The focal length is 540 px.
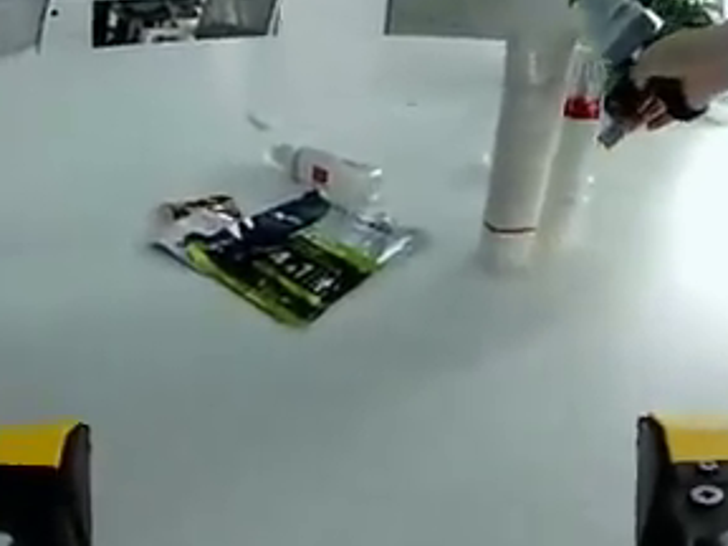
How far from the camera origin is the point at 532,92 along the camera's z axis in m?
0.328

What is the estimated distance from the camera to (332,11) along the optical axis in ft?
9.484

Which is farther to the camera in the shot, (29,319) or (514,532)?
(29,319)

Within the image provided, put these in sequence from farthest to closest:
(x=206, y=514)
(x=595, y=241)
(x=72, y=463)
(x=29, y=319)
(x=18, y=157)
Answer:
(x=18, y=157) > (x=595, y=241) > (x=29, y=319) > (x=206, y=514) > (x=72, y=463)

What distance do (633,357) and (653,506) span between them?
274 millimetres

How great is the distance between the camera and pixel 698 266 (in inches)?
16.67

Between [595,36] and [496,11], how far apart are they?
3.124m

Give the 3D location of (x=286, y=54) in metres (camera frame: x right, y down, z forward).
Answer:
(-0.154, -0.424, 0.974)

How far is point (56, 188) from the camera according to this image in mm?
441

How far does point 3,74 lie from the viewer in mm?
769

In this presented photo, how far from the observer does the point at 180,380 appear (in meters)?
0.280

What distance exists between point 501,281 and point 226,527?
262 millimetres

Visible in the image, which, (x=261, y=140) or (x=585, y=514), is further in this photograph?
(x=261, y=140)

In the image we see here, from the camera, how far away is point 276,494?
230 mm

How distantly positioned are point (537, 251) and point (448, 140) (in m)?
0.255

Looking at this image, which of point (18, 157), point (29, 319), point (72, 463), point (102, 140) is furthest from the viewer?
point (102, 140)

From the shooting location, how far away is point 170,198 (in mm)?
450

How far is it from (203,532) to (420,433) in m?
0.119

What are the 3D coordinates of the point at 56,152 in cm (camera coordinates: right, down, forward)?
(-33.9, -11.9, 50.6)

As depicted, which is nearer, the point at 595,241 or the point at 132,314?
the point at 132,314

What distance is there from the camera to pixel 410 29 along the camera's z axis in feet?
12.046

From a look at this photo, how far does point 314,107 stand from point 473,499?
58.5cm

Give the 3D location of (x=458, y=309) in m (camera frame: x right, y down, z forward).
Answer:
(0.064, 0.026, 0.358)
